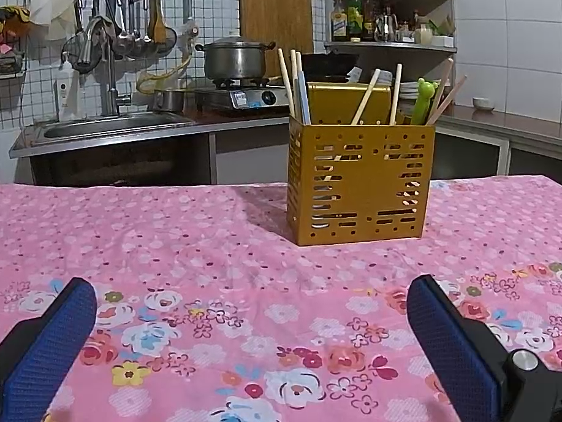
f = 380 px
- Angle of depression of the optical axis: 23 deg
